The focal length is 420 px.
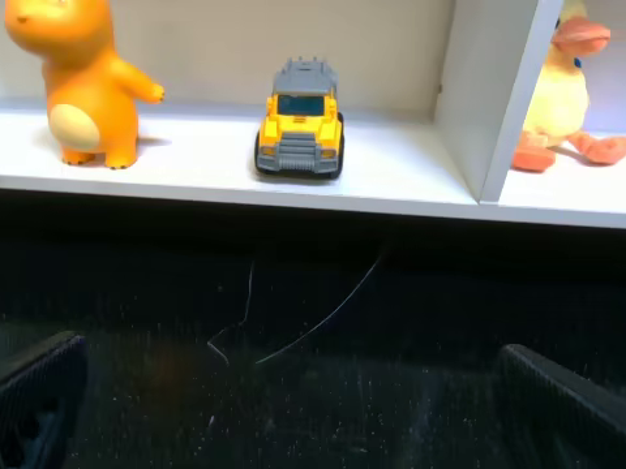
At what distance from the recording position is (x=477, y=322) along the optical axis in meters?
0.327

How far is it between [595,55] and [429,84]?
0.441 ft

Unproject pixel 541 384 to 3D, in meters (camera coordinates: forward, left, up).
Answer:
(0.087, -0.044, -0.029)

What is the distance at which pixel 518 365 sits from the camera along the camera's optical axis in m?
0.094

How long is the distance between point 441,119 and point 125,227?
323mm

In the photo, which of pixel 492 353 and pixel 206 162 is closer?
pixel 492 353

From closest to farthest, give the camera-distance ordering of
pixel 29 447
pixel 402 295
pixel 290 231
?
pixel 29 447, pixel 402 295, pixel 290 231

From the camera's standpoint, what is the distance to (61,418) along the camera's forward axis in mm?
84

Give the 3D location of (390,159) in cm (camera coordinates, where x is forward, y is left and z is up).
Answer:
(35.0, -6.1, 6.1)

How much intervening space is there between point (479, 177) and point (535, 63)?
75mm

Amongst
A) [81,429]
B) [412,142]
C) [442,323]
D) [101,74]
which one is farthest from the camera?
[412,142]

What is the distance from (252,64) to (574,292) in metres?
0.361

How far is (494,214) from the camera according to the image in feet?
0.990

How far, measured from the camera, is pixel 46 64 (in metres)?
0.270

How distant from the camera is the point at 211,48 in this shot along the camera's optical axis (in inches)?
16.92

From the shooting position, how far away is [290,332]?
307 mm

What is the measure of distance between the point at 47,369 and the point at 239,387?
0.201 m

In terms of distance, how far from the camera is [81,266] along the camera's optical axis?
1.163ft

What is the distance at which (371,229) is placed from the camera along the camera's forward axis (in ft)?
1.392

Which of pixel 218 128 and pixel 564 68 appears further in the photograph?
pixel 218 128

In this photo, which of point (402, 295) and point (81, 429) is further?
point (402, 295)

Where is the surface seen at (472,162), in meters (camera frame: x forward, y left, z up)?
(0.314, -0.112, 0.052)

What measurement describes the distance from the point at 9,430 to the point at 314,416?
0.207 metres
